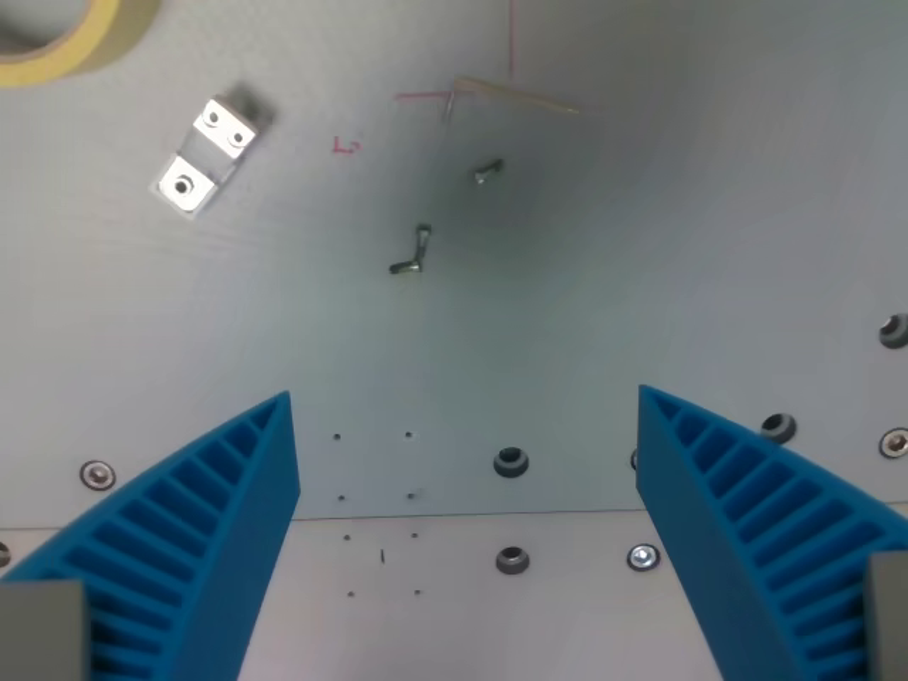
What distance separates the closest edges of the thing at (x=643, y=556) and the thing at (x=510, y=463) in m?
0.08 metres
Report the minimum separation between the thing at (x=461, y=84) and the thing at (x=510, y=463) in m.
0.17 metres
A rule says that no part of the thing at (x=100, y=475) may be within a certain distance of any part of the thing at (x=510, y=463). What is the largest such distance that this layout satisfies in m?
0.20 metres
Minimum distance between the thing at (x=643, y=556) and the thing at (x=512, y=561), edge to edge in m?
0.05 metres
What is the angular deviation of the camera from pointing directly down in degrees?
22 degrees
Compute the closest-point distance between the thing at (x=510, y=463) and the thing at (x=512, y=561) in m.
0.04 metres
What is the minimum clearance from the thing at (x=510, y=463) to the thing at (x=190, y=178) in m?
0.19 metres
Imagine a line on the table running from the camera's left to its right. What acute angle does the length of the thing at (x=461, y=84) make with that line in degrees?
12 degrees
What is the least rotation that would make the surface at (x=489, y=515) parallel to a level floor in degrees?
0 degrees
